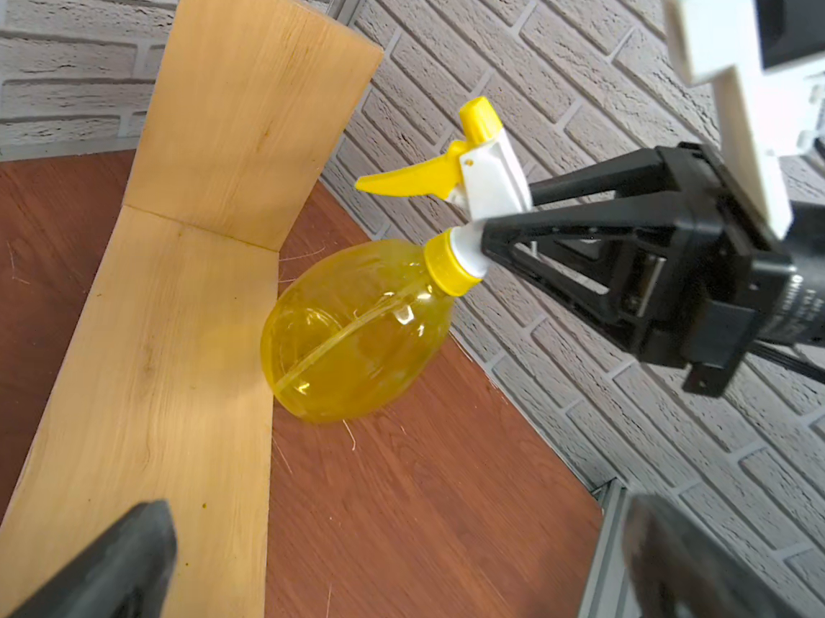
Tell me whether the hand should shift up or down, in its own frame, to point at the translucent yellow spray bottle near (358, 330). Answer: down
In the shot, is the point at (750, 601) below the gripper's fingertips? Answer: yes
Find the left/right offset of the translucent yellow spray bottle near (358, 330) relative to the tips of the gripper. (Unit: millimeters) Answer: left by 23 mm
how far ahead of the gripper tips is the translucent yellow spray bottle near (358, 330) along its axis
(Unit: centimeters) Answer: 14.3 cm
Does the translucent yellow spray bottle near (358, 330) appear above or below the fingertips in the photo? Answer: above
